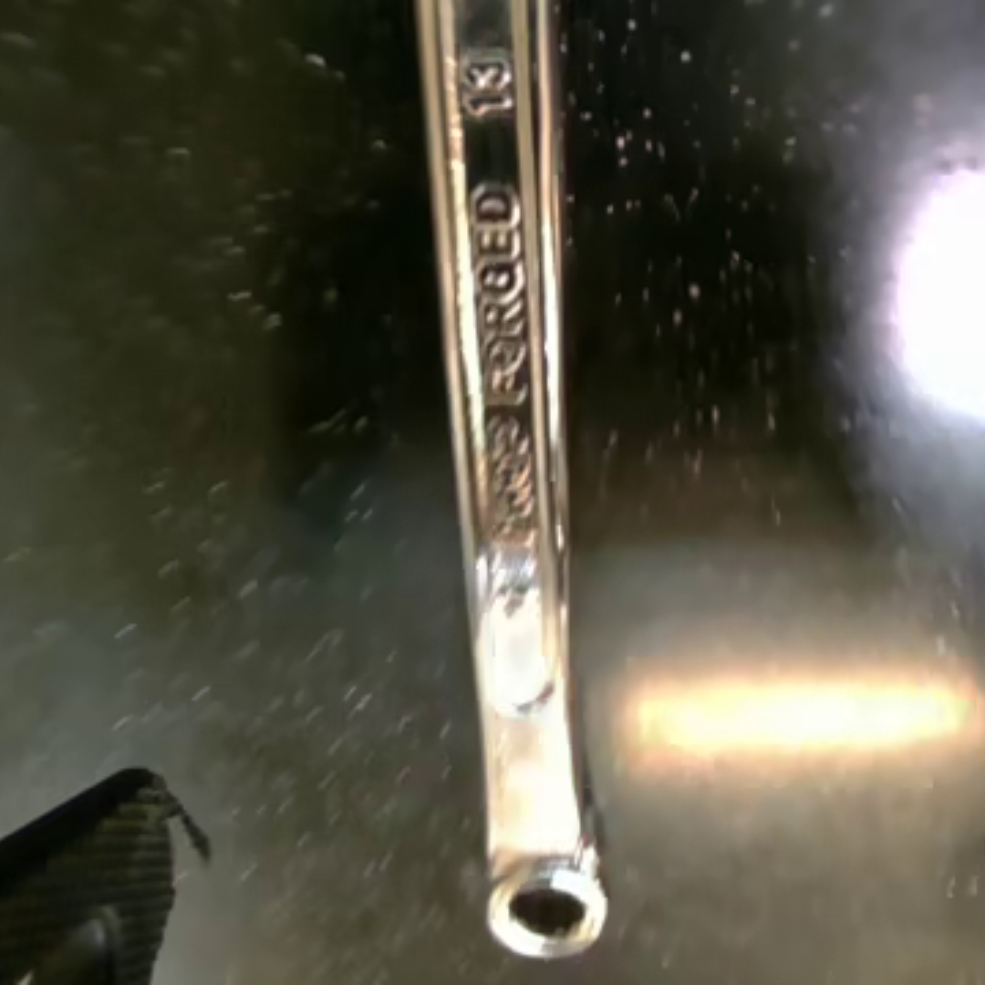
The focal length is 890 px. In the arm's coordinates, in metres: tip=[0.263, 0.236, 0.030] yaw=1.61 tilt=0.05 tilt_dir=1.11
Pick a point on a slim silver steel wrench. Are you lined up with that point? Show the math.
Slim silver steel wrench: at (510, 493)
Spot straight below the gripper: (568, 682)
Error right in the picture ≈ -0.007 m
Error up in the picture ≈ 0.028 m
Picture right, in the arm's axes = (cos(yaw), sin(yaw)) = (cos(1.61), sin(1.61)) = (-0.039, 0.999)
Picture up, in the arm's axes = (-sin(yaw), cos(yaw)) = (-0.999, -0.039)
Move = error right * picture right + error up * picture up = -0.007 * (-0.039, 0.999) + 0.028 * (-0.999, -0.039) = (-0.028, -0.008) m
Target = tip + move = (0.263, 0.236) + (-0.028, -0.008) = (0.235, 0.228) m
Length of the move = sqrt((-0.028)^2 + (-0.008)^2) = 0.029 m
Lined up (within 0.02 m)? 0.029 >= 0.02, so no
